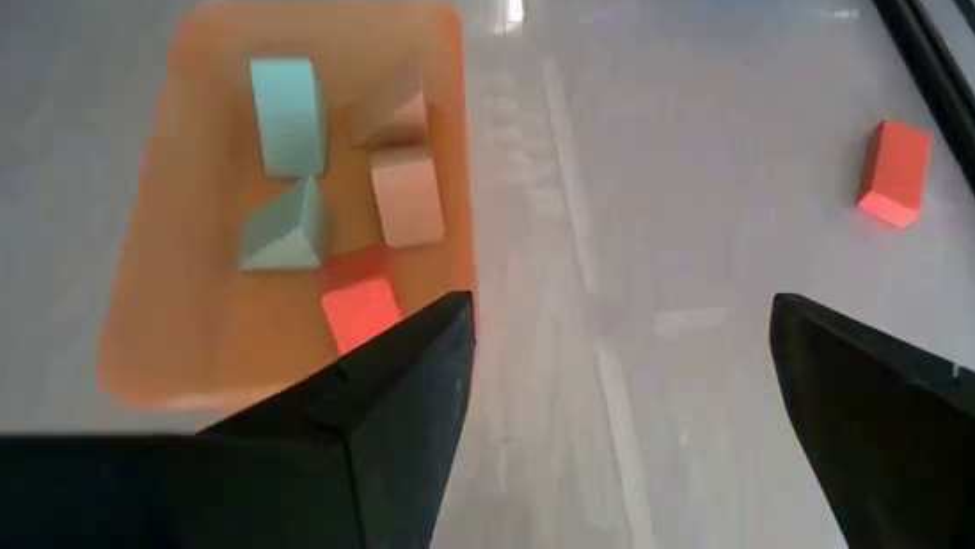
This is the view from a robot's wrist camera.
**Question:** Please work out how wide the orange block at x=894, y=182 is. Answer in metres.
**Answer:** 0.033

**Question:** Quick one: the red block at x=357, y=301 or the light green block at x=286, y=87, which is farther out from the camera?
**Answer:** light green block

